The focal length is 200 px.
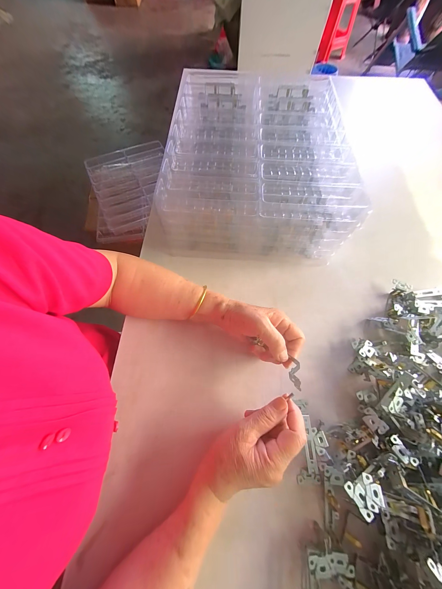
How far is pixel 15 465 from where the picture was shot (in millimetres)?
162

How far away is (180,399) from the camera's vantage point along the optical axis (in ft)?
1.063

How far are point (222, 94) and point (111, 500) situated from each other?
2.606 ft

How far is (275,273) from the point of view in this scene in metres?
0.423

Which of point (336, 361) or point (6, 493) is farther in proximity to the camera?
point (336, 361)

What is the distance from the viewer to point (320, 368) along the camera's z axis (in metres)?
0.352

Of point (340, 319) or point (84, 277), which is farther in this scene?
point (340, 319)

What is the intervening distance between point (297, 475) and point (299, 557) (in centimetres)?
8.0

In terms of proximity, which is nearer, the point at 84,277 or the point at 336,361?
the point at 84,277

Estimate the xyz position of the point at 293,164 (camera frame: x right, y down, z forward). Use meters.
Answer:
(0.140, -0.252, 0.393)

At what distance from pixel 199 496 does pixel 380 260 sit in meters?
0.531

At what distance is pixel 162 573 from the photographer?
0.205 metres

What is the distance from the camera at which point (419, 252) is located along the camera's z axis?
0.453 m

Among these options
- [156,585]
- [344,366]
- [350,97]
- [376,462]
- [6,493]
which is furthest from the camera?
[350,97]

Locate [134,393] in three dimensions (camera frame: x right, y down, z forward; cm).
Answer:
(-14.2, 16.2, 33.2)

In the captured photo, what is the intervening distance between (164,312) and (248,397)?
0.637 feet

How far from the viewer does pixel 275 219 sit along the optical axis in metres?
0.344

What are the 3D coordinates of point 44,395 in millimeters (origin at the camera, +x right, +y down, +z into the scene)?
(-161, 93, 186)

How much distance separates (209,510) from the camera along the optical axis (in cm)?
22.4

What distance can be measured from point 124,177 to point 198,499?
40.60 inches

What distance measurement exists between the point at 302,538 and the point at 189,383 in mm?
241

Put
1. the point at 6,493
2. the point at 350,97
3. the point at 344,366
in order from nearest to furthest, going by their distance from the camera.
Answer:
the point at 6,493 < the point at 344,366 < the point at 350,97

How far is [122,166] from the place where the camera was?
2.934 ft
